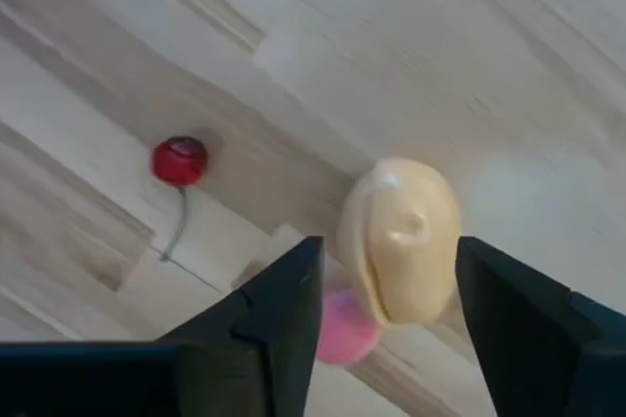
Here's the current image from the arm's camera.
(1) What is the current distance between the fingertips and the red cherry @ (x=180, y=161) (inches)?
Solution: Around 3.7 inches
